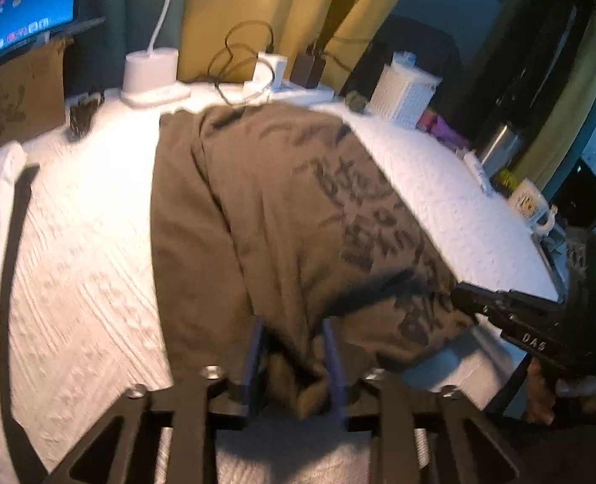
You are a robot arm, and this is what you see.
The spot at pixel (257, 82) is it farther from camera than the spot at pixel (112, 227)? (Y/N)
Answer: Y
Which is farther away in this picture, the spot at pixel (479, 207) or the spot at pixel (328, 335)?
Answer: The spot at pixel (479, 207)
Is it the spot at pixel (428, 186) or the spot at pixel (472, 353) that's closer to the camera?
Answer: The spot at pixel (472, 353)
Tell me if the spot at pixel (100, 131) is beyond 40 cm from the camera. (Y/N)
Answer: N
